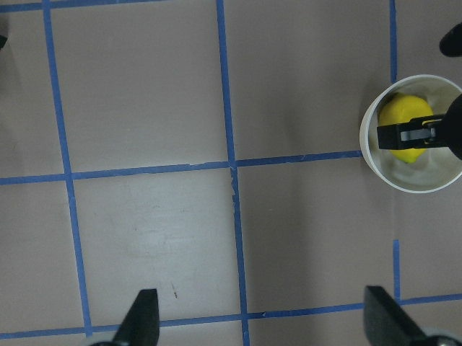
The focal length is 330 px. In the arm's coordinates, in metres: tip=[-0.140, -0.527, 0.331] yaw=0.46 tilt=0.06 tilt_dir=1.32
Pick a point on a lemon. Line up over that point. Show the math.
Lemon: at (405, 107)
Spot straight below the gripper: (234, 197)
Gap right in the image ≈ 0.223 m
Gap up in the image ≈ 0.119 m
Image right, in the arm's axes = (cos(yaw), sin(yaw)) = (cos(0.46), sin(0.46)) = (0.896, 0.444)
Image up, in the arm's axes = (-sin(yaw), cos(yaw)) = (-0.444, 0.896)
Move = gap right * image right + gap up * image up = 0.223 * (0.896, 0.444) + 0.119 * (-0.444, 0.896) = (0.147, 0.206) m
Goal = tip + move = (-0.140, -0.527) + (0.147, 0.206) = (0.007, -0.321) m
Length of the move = sqrt(0.147^2 + 0.206^2) = 0.253 m
Lined up to begin with (within 0.02 m)? 0.253 >= 0.02, so no
